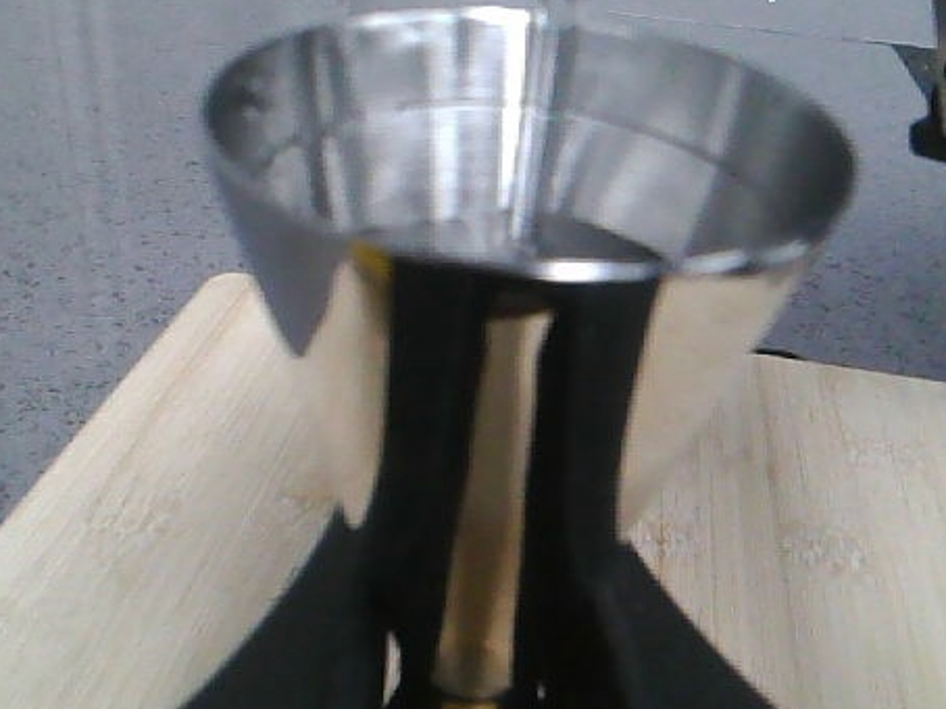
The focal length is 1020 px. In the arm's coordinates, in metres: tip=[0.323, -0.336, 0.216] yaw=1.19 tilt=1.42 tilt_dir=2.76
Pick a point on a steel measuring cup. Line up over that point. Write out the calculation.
Steel measuring cup: at (526, 219)
Spot straight below the gripper: (472, 573)
Gap right in the image ≈ 0.004 m
Gap up in the image ≈ -0.001 m
Image right, in the arm's axes = (cos(yaw), sin(yaw)) = (cos(1.19), sin(1.19)) = (0.372, 0.928)
Image up, in the arm's axes = (-sin(yaw), cos(yaw)) = (-0.928, 0.372)
Move = gap right × image right + gap up × image up = 0.004 × (0.372, 0.928) + (-0.001) × (-0.928, 0.372) = (0.002, 0.003) m
Target = tip + move = (0.323, -0.336) + (0.002, 0.003) = (0.325, -0.333) m
Distance to move = √(0.002² + 0.003²) = 0.004 m
Already lined up (within 0.02 m)? 0.004 < 0.02, so yes
